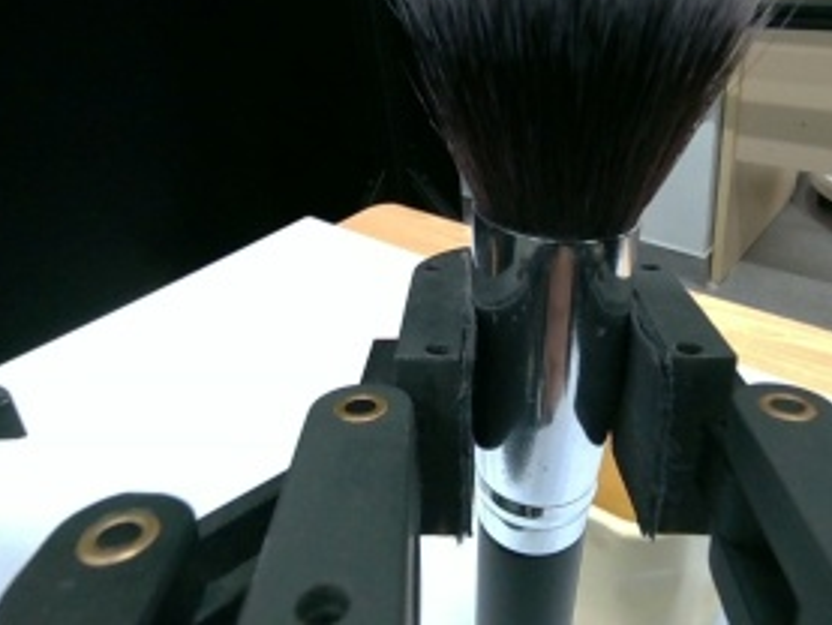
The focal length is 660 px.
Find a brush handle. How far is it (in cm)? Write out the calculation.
Location: (524, 593)
Edge pixels: (480, 578), (576, 582)
Span in the image = sqrt((576 - 480)^2 + (582 - 578)^2) = 96 px
Actual span: about 1.8 cm
Depth = focal length * actual span / span in the image = 660 * 1.8 / 96 = 12.4 cm
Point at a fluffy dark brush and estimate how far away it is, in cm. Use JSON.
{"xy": [578, 4], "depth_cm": 6.3}
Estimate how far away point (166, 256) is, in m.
1.415
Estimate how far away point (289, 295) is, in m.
0.529
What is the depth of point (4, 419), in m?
0.264
